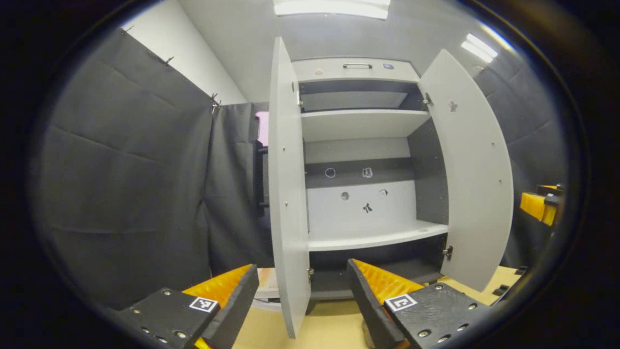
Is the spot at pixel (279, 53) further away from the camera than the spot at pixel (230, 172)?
No
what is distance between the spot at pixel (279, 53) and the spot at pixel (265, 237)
About 103.2 centimetres
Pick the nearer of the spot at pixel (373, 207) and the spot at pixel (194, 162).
The spot at pixel (373, 207)
